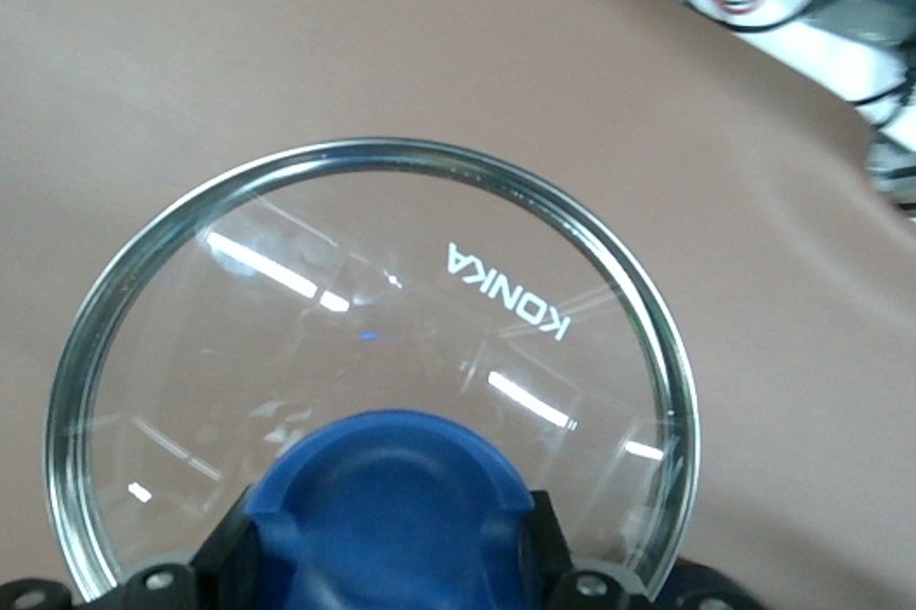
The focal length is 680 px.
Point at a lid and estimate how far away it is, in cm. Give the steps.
Location: (346, 278)
Edges: (60, 370), (686, 364)
Size in the image = √((686 - 60)² + (370 - 364)²) = 626 px
Actual size ≈ 16.4 cm
Distance from the camera = focal length · actual size / size in the image = 680 · 16.4 / 626 = 17.8 cm
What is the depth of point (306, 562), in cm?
13.2
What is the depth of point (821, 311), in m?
0.557
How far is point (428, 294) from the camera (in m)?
0.243
